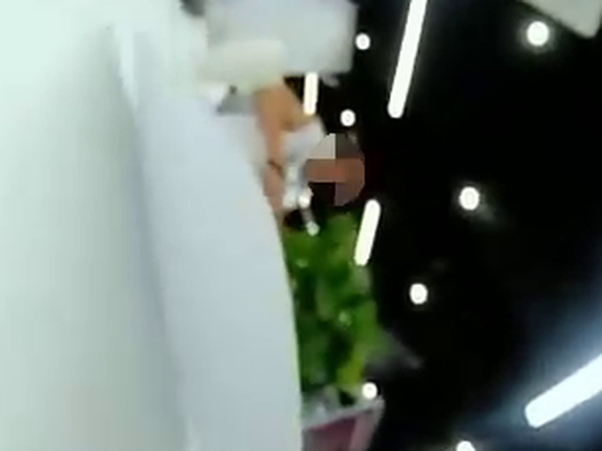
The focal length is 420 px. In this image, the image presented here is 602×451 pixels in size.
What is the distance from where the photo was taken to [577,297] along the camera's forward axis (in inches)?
92.37

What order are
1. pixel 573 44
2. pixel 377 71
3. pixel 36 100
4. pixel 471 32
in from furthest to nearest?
pixel 377 71 > pixel 471 32 > pixel 573 44 > pixel 36 100

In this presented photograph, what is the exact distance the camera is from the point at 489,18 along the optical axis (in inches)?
116.97

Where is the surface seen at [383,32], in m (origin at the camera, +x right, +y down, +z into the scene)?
(0.977, -2.486, 4.821)

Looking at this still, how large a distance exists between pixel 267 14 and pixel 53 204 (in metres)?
5.362

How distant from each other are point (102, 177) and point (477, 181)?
3.676 metres

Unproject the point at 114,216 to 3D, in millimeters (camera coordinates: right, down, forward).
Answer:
(-77, -7, 165)

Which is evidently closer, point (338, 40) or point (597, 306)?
point (597, 306)

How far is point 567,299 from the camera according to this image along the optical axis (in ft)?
8.004

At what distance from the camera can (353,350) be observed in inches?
26.17

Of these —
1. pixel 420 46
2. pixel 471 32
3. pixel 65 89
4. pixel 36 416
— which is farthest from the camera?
pixel 420 46

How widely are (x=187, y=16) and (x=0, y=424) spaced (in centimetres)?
60.8

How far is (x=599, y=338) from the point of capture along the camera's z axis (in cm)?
213.4

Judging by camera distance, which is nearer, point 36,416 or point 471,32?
point 36,416

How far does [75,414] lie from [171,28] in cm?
39.5

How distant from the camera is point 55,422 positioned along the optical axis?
8.0 cm

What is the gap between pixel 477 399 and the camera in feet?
11.070

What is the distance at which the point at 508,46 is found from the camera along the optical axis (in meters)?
2.809

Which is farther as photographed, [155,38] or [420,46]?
[420,46]

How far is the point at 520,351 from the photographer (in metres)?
2.881

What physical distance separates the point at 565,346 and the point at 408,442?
2.778 meters

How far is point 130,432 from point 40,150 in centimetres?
10.3

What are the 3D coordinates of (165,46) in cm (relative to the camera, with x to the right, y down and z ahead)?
(-11.7, -16.7, 33.9)
